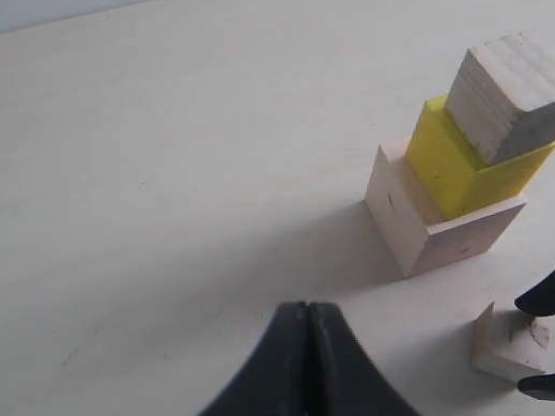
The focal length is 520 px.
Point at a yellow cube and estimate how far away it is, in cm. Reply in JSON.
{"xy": [462, 183], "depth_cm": 32.6}
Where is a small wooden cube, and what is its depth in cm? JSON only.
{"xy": [424, 241], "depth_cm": 36.5}
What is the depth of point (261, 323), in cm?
39.6
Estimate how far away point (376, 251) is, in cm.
43.3
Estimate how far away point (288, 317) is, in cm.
10.6
